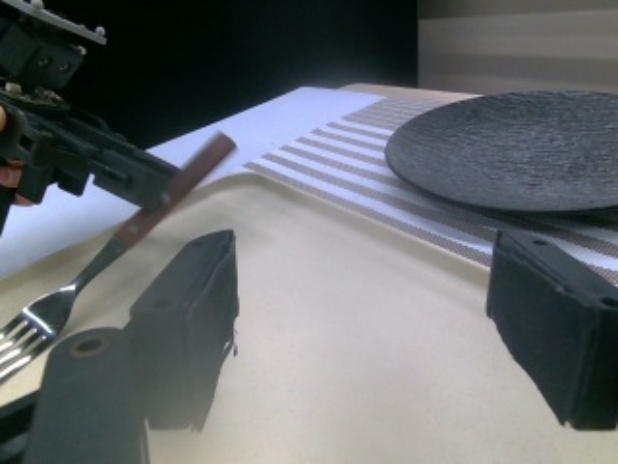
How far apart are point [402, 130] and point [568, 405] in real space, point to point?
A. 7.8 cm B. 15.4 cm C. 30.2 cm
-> C.
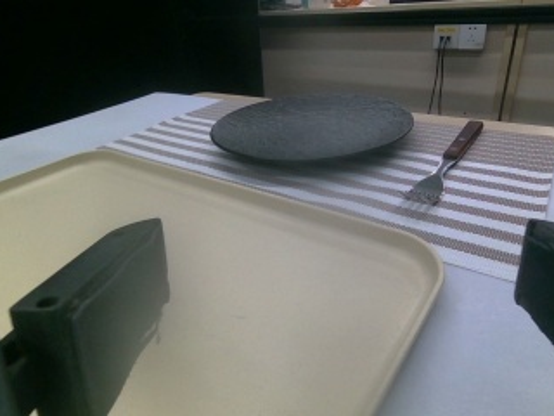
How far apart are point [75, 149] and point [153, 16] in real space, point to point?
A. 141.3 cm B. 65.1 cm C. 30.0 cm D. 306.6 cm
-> B.
